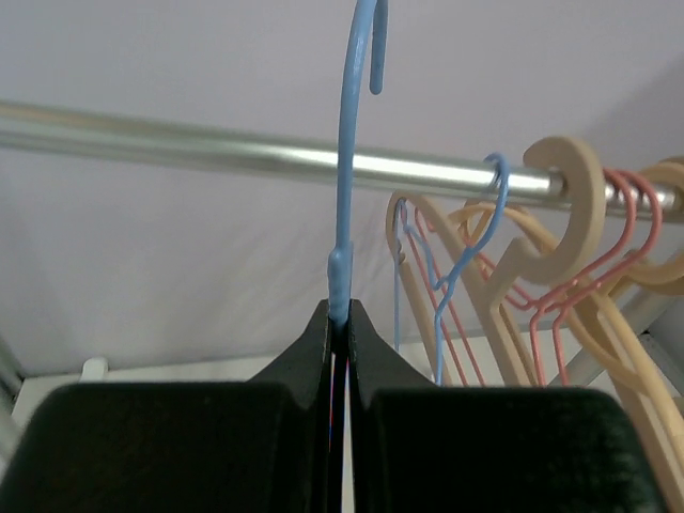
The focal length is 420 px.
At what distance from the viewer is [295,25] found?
36.9 centimetres

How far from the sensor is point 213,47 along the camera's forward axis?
0.37 m

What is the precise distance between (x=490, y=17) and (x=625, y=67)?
196 mm

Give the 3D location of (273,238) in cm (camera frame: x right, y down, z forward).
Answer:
(-9.4, -2.7, 54.0)

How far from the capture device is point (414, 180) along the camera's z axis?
195 millimetres

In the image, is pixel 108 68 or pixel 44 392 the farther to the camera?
pixel 44 392

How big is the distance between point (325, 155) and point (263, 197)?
317mm

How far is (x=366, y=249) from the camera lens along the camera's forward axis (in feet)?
1.94

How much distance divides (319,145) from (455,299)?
1.939 ft

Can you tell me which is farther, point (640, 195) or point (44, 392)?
point (44, 392)

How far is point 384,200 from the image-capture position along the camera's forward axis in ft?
1.76

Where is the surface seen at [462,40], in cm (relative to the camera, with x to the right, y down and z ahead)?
(11.5, -21.8, 41.1)

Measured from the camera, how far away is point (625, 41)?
1.475ft

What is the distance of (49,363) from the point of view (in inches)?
24.25

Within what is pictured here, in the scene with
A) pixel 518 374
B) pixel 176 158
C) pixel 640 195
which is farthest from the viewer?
pixel 518 374

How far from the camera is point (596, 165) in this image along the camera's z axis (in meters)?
0.19

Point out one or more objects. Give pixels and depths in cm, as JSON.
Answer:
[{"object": "rail", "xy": [214, 148], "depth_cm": 18.1}]

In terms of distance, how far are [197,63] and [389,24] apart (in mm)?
180
